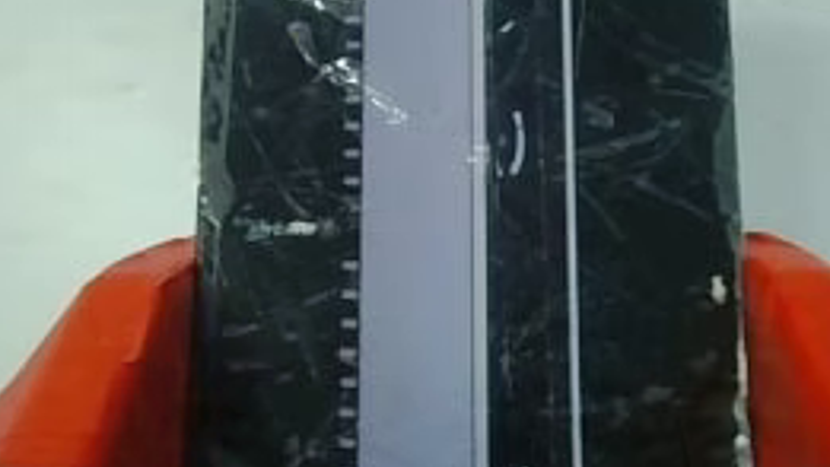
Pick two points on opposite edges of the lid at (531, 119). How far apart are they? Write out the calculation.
True size ≈ 6.0 cm
Edges: (205, 119), (729, 119)
Size in pixels = 729 − 205 = 524 px
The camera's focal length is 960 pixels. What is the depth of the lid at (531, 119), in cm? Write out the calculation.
Depth = focal length × true size ÷ size in pixels = 960 × 6.0 ÷ 524 = 11.0 cm
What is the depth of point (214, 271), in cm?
10.8
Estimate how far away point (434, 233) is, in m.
0.107
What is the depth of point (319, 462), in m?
0.103
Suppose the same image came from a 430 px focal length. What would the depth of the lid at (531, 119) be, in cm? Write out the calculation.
Depth = focal length × true size ÷ size in pixels = 430 × 6.0 ÷ 524 = 4.9 cm
